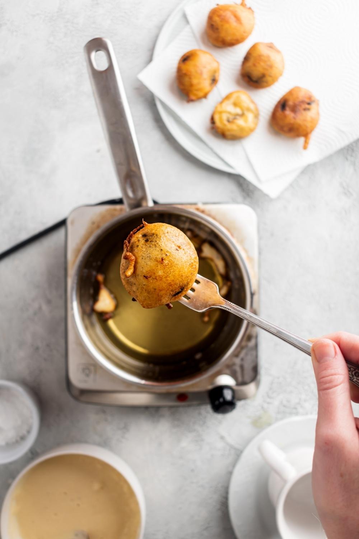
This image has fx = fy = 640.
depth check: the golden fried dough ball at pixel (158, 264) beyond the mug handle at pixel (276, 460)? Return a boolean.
false
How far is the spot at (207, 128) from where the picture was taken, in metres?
0.650 metres
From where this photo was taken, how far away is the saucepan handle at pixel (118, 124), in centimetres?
53.1 centimetres
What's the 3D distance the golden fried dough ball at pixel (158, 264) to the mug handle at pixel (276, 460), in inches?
9.9 inches
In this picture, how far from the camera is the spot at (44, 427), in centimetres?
66.5 centimetres
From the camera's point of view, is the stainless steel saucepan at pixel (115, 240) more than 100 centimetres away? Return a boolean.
false
